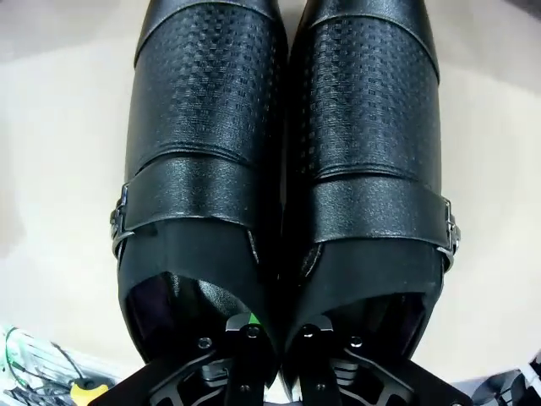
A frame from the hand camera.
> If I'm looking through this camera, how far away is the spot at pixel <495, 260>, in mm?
Depth: 222 mm.
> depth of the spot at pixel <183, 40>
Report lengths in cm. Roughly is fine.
11 cm or so.
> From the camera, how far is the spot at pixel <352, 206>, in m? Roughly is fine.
Roughly 0.10 m from the viewpoint.
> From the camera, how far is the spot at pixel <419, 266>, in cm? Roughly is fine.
The camera is 10 cm from the spot at pixel <419, 266>.
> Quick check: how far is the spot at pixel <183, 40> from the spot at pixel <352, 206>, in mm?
That's roughly 94 mm.
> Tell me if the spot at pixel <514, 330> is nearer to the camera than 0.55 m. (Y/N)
Y
